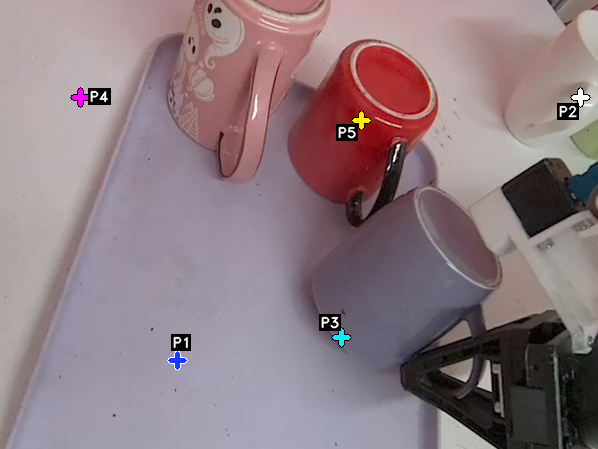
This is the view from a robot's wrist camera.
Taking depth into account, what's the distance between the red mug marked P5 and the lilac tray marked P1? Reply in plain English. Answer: They're about 20.4 cm apart.
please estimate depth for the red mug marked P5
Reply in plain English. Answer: I'd estimate 40.2 cm.
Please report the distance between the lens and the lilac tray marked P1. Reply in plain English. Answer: I'd say 32.7 cm.
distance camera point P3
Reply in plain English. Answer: It's roughly 36.3 cm from the lens.
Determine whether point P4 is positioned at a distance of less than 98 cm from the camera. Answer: Yes.
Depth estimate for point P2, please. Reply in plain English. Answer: It's about 54.9 cm away.
